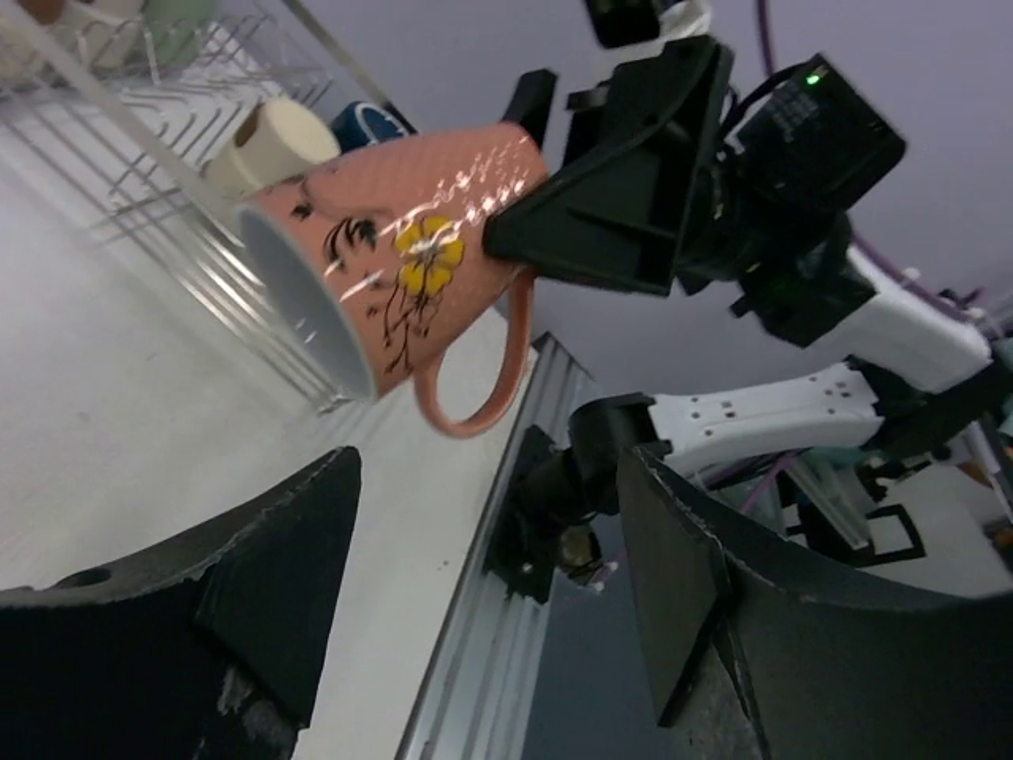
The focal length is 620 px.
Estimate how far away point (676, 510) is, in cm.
10.0
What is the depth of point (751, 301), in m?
0.358
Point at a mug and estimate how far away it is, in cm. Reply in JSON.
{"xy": [368, 257], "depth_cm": 19.0}
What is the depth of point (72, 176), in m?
0.423
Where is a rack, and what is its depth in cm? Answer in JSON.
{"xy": [170, 106], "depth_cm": 53.2}
